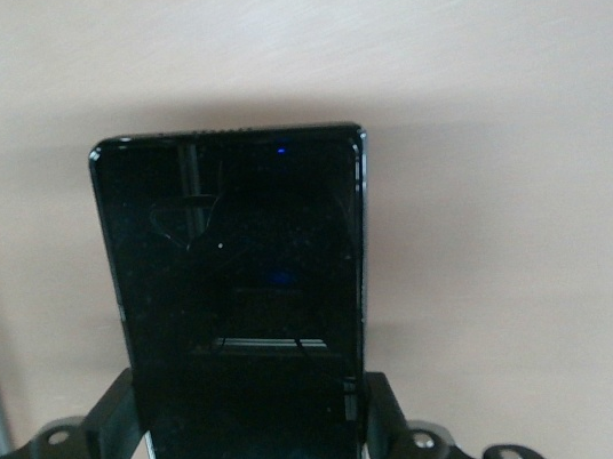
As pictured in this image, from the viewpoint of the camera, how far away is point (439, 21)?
0.143 metres

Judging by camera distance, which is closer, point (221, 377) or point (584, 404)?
point (221, 377)

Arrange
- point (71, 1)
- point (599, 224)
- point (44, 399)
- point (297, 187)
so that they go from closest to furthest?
point (297, 187) < point (71, 1) < point (599, 224) < point (44, 399)

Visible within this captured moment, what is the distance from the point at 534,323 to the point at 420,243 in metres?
0.058

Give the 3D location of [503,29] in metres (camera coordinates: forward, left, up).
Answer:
(0.144, -0.064, 0.065)

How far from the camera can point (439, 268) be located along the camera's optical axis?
170 mm

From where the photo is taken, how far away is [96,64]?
0.477 ft

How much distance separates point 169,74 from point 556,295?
0.165 meters

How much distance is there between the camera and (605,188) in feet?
0.529

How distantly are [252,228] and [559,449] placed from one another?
18.0 cm

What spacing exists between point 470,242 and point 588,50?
7.3cm

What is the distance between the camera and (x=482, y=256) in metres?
0.169

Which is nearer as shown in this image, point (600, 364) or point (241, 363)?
point (241, 363)

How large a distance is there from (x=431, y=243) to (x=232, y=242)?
8.6cm

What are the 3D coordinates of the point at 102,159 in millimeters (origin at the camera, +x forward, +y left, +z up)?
(104, 49, 17)

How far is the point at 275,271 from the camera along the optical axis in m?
0.113

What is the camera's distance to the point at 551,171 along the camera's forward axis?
159mm

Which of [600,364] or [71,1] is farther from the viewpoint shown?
[600,364]

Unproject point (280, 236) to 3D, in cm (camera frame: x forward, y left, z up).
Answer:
(11.0, 0.6, -0.2)

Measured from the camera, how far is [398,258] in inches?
6.65

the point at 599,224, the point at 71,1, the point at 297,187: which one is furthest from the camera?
the point at 599,224

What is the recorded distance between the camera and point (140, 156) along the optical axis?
0.104 metres
